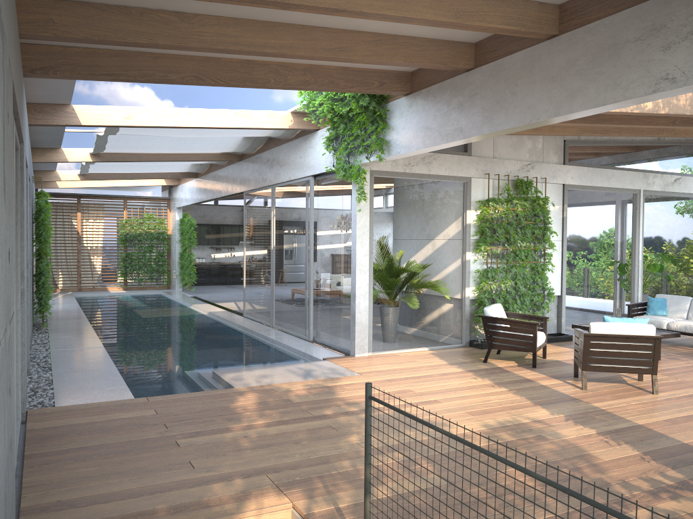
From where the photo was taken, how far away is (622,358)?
662cm

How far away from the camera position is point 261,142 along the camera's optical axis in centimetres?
1185

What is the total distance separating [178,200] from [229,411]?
14.6 metres

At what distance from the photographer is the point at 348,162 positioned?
837cm

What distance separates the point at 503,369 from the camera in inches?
304

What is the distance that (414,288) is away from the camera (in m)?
8.97

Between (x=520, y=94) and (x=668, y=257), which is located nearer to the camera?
(x=520, y=94)

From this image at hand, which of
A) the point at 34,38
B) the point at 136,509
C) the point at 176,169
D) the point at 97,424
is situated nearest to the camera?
the point at 136,509

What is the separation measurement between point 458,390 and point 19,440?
4.25m

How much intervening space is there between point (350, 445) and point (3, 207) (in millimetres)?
3284

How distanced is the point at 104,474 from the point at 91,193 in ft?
55.4

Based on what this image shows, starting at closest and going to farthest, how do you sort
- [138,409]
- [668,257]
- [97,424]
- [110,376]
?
1. [97,424]
2. [138,409]
3. [110,376]
4. [668,257]

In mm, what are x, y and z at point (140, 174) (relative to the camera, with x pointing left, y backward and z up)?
(5612, -16345, 2332)

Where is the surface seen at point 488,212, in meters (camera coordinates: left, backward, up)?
(-2.20, -9.26, 0.73)

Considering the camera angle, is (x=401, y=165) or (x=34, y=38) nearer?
(x=34, y=38)

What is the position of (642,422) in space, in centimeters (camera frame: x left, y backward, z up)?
(-269, -546, -149)

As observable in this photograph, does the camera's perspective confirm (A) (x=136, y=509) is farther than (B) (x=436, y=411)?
No

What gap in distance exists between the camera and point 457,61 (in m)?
6.06

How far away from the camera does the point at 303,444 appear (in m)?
4.79

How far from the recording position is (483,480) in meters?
4.09

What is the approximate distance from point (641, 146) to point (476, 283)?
459cm

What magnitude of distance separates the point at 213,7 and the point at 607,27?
3097 mm

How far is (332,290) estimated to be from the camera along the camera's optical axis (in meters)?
9.35
